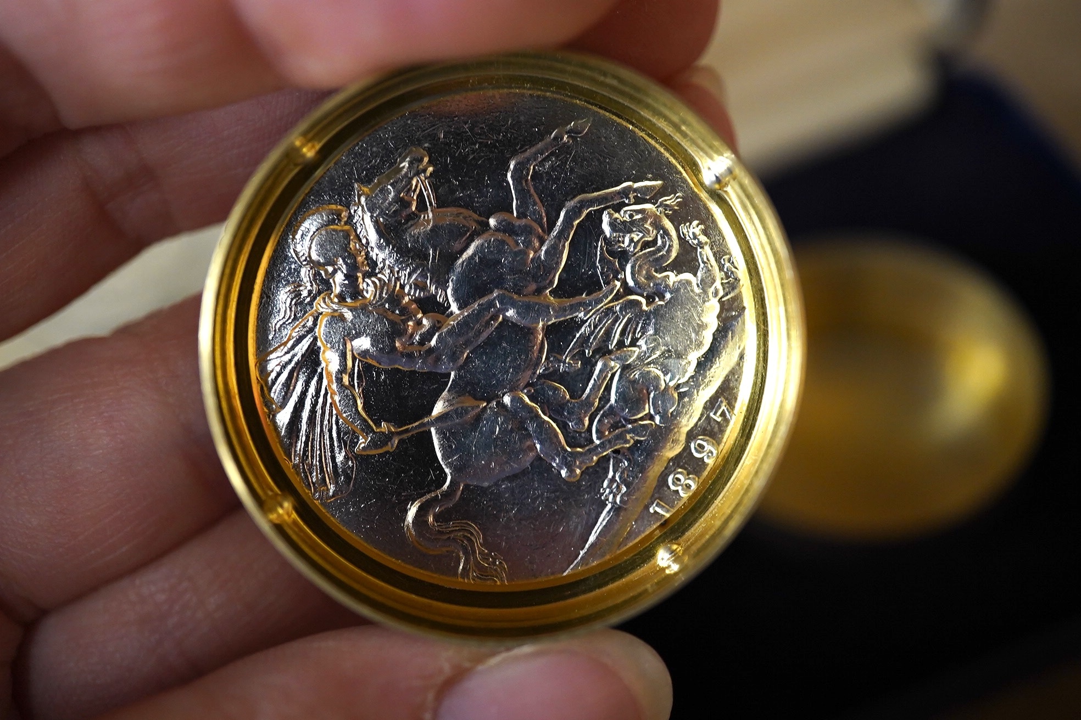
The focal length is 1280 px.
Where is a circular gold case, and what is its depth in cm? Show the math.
Pixel: (546, 594)
Endpoints: (209, 417), (797, 313)
Span in pixels = sqrt((797 - 209)**2 + (417 - 313)**2) = 597 px
Real span ~ 5.0 cm
Distance = focal length * real span / span in pixels = 1280 * 5.0 / 597 = 10.7 cm
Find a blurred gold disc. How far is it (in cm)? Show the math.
Pixel: (906, 393)
Endpoints: (865, 540), (941, 253)
Span in pixels = sqrt((941 - 865)**2 + (540 - 253)**2) = 297 px
Real span ~ 3.8 cm
Distance = focal length * real span / span in pixels = 1280 * 3.8 / 297 = 16.4 cm
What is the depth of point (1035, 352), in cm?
15.8
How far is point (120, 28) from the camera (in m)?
0.108
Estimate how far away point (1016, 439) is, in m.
0.157
